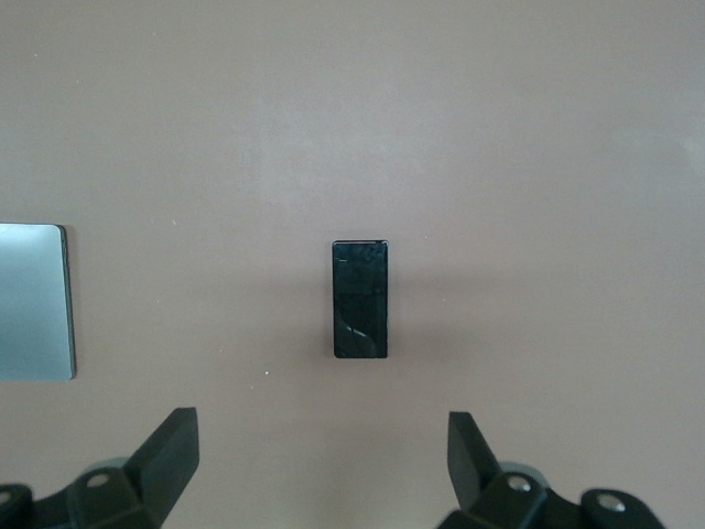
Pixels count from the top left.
**Question:** The gripper tips — how far from the slim black phone? Reply in plain English.
**Answer:** Right now, the slim black phone is 39.2 cm from the gripper tips.

